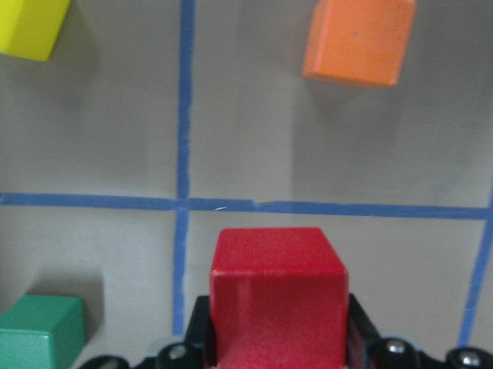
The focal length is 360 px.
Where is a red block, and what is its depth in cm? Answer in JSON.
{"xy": [280, 292], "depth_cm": 12.7}
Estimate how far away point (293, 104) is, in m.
0.26
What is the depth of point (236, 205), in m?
0.28
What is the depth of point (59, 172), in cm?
26.6
